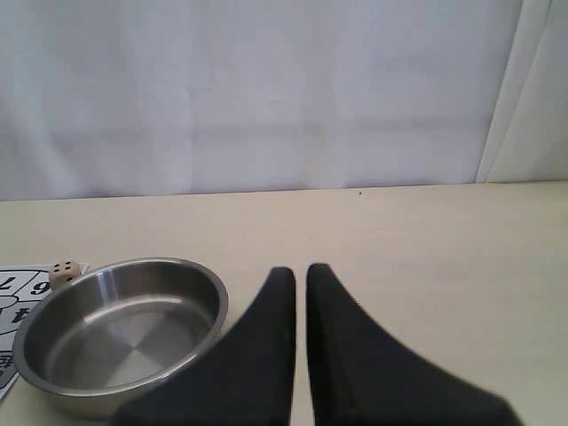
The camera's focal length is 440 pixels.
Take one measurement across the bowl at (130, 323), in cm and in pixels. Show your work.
Physical size ≈ 17.5 cm
Edges: (31, 385), (210, 271)
Size in the image = sqrt((210 - 31)^2 + (385 - 271)^2) = 212 px
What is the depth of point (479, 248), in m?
0.56
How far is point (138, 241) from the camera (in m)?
0.59
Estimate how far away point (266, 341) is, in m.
0.08
